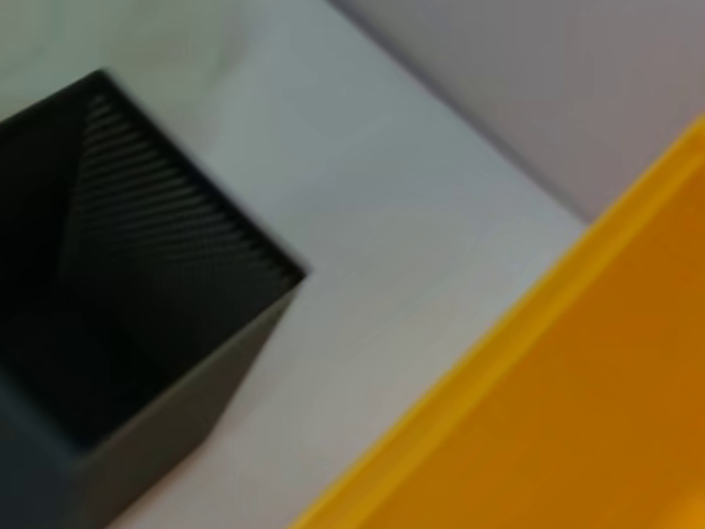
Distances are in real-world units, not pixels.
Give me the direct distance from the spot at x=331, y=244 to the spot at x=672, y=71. About 137 mm
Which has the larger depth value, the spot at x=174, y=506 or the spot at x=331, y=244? The spot at x=331, y=244
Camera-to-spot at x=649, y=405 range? About 389 mm
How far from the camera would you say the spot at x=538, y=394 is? About 375 mm
